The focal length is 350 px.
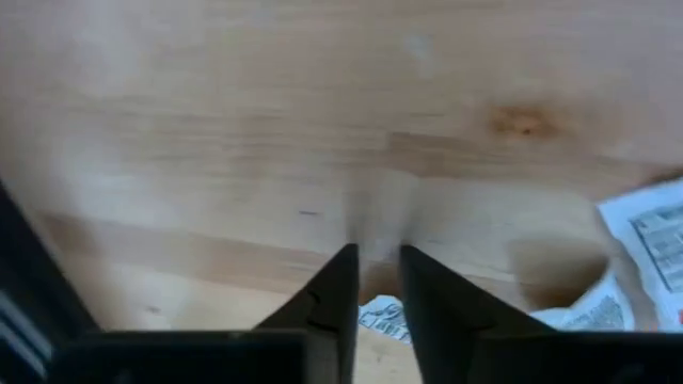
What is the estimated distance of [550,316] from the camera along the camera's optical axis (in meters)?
0.109

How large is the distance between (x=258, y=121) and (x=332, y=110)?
0.019 m

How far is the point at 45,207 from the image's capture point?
0.123 meters

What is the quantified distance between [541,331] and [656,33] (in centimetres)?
5.8

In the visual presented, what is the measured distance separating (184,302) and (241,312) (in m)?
0.026

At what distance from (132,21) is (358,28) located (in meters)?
0.052

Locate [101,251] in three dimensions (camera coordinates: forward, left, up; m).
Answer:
(0.135, 0.095, -0.022)

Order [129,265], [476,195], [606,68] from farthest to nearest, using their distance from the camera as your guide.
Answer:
[129,265] → [476,195] → [606,68]

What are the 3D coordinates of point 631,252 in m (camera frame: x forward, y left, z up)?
(0.093, -0.078, -0.015)

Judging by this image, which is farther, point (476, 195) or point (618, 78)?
point (476, 195)

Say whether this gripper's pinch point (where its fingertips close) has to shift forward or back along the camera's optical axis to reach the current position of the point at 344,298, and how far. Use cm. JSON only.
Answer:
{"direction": "back", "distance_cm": 3.9}

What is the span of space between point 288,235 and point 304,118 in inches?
1.65

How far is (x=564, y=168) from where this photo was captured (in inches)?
3.23

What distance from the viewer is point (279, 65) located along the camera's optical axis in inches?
3.05

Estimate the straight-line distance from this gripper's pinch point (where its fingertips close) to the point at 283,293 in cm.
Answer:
4.4

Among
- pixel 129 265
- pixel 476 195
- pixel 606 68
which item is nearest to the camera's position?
pixel 606 68

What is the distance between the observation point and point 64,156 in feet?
0.349

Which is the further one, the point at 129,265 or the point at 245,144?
the point at 129,265

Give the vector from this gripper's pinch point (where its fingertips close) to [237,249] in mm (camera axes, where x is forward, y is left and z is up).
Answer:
(10, 47, 1)

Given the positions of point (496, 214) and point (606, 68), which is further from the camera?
point (496, 214)

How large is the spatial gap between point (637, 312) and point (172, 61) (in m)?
0.149

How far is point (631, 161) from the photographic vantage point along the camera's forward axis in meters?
0.079

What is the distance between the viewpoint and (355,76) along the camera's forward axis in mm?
76

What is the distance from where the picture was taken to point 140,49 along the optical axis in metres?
0.081

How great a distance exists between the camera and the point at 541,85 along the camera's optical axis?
7.2cm

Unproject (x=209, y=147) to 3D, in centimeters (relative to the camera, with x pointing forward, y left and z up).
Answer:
(9.5, 3.7, 1.3)

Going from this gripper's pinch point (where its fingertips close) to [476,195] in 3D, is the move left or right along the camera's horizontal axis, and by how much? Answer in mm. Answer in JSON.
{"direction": "right", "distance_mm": 25}
